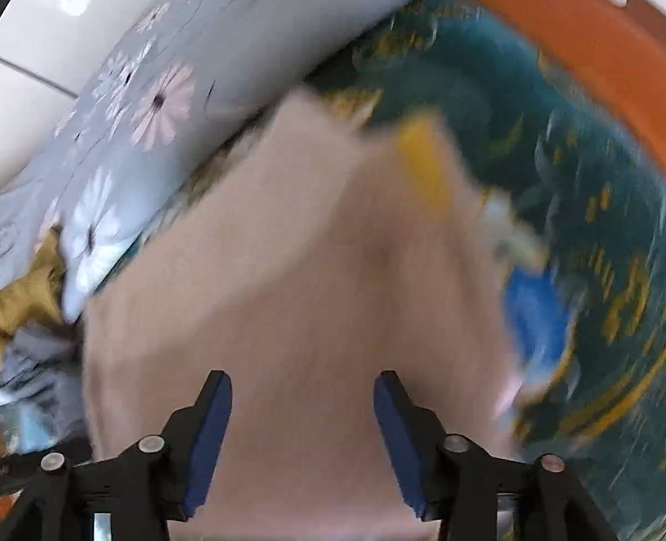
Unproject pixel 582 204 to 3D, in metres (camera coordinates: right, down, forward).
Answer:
(0.172, -0.047, 0.187)

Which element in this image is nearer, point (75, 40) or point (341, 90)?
point (341, 90)

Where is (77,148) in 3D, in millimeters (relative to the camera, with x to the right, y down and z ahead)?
(-573, -292, 589)

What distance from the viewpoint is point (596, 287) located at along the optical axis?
0.563 ft

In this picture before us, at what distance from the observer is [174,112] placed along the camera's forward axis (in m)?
0.34

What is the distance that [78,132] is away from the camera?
25.23 inches

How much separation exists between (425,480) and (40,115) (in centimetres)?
168.2

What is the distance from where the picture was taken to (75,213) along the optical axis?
461 mm

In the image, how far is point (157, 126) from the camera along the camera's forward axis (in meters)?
0.35

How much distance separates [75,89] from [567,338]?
5.307 ft

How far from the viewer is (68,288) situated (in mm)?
438

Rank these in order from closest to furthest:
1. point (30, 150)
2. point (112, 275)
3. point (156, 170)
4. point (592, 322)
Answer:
point (592, 322), point (156, 170), point (112, 275), point (30, 150)

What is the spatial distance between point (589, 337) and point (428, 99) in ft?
0.72

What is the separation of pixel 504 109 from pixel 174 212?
13.79 inches

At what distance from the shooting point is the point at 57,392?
1.363 ft

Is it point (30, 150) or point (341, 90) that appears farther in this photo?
point (30, 150)

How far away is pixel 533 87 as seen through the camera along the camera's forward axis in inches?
8.53

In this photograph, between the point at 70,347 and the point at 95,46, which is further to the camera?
the point at 95,46

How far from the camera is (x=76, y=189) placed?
494 millimetres

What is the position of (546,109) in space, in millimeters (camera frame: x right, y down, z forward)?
(170, -128, 210)

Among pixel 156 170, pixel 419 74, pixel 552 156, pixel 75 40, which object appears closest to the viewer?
pixel 552 156

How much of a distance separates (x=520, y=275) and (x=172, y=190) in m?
0.34

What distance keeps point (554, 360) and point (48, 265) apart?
662mm
